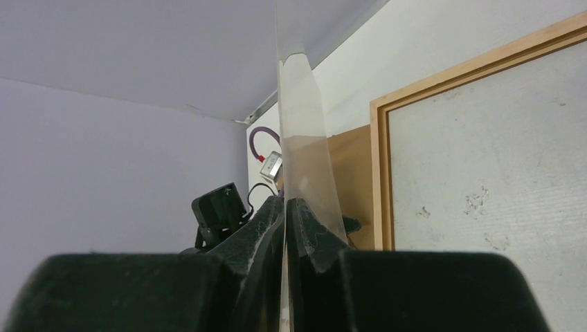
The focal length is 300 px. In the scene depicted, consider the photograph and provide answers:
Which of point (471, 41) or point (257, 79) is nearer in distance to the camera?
point (471, 41)

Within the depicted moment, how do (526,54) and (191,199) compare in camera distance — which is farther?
(191,199)

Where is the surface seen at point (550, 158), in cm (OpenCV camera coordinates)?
(25.6, -0.7, 29.2)

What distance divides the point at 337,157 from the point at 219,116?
482 mm

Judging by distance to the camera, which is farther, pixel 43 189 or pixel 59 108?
pixel 59 108

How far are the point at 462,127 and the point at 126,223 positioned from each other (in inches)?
27.51

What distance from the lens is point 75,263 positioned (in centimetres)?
3.2

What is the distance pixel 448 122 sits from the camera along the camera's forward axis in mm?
384

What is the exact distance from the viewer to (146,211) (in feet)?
2.367

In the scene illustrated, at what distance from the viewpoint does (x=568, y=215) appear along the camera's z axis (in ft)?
0.907

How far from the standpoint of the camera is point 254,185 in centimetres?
81.6

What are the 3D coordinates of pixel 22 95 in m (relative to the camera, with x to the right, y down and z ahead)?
(-0.591, -0.155, 0.652)

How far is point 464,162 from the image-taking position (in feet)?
1.188

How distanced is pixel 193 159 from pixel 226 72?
0.850 feet

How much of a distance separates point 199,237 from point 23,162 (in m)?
0.462

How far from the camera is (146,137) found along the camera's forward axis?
77.3cm

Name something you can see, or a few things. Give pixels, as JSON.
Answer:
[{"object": "clear pane", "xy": [304, 138]}]

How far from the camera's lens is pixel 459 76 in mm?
365
